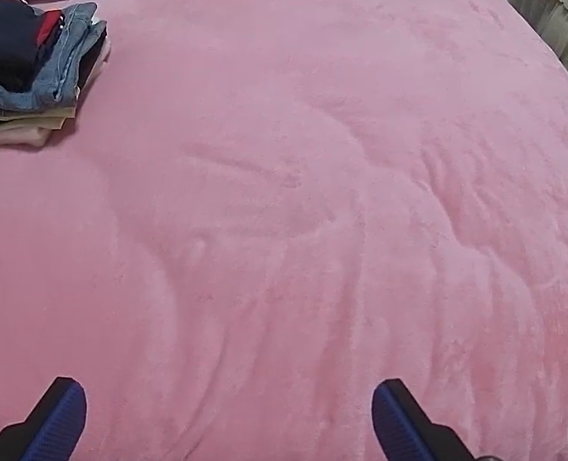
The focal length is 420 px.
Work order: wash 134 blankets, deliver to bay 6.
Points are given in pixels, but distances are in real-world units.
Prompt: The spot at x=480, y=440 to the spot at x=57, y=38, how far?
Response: ~876 millimetres

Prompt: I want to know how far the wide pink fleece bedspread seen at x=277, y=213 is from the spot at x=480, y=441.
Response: ~392 millimetres

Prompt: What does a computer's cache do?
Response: It keeps frequently used data close at hand so it can be accessed faster.

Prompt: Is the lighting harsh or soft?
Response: Soft and fairly even

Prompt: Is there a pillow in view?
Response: No, there is no pillow in view.

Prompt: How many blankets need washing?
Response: 134 blankets

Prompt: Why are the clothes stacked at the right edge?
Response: They're at the upper left

